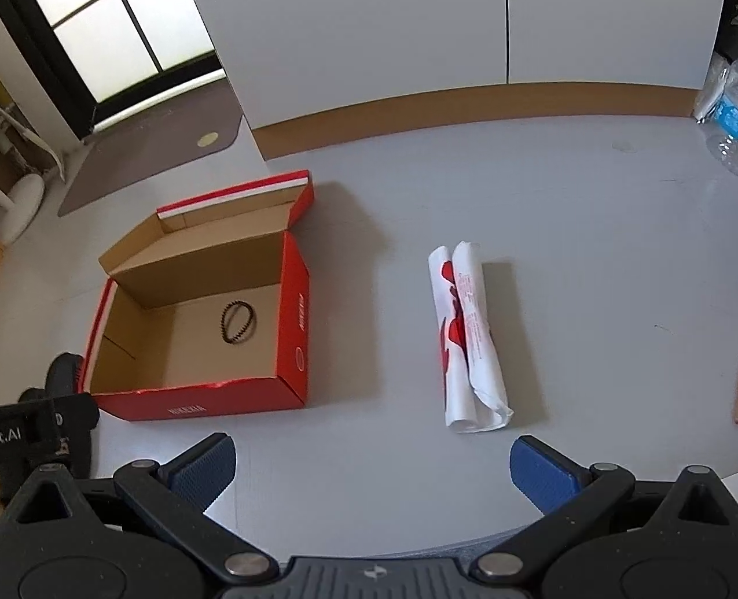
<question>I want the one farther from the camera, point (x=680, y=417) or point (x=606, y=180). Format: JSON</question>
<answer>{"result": "point (x=606, y=180)"}</answer>
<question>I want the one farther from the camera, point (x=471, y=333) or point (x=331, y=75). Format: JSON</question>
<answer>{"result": "point (x=331, y=75)"}</answer>
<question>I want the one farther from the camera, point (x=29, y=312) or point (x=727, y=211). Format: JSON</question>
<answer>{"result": "point (x=29, y=312)"}</answer>
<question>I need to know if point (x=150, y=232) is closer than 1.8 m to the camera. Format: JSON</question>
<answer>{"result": true}</answer>
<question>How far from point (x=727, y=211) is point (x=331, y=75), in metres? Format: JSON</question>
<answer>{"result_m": 0.744}</answer>
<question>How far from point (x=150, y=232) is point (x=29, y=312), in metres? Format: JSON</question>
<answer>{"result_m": 0.416}</answer>
